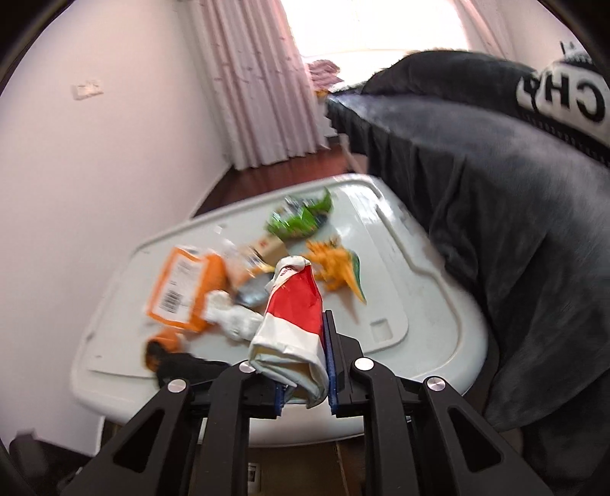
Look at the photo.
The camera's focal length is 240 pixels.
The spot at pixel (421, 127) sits 26.4cm from the camera.
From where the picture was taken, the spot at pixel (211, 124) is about 152.7cm away.
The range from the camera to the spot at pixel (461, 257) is 20.7cm.
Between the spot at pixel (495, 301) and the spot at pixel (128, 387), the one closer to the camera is the spot at pixel (495, 301).
